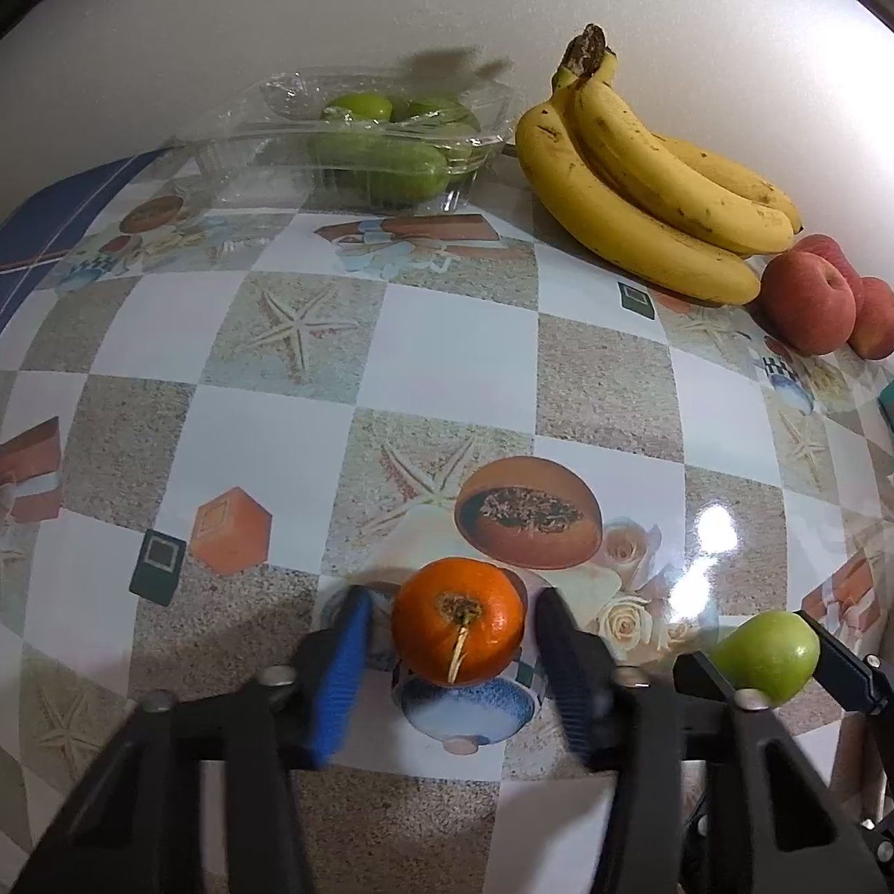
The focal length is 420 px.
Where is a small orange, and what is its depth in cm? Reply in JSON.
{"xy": [457, 630], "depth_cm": 10.0}
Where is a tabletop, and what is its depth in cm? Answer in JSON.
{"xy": [277, 441], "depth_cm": 14.2}
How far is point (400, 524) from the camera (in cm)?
13.9
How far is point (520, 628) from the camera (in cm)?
11.0
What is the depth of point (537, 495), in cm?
14.7
